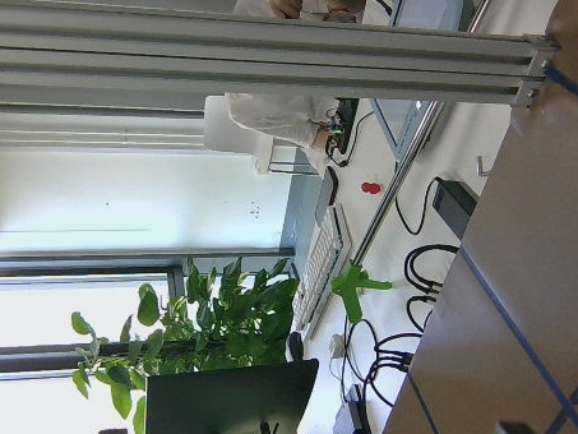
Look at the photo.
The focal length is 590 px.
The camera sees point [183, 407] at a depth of 106.9 centimetres.
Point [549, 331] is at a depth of 59.5 centimetres.
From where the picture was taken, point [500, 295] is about 67.0 centimetres away.
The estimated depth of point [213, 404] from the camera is 108.6 centimetres.
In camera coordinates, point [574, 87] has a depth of 55.5 centimetres.
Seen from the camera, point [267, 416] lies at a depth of 116.7 centimetres.
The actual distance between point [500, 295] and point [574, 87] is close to 23.7 centimetres.
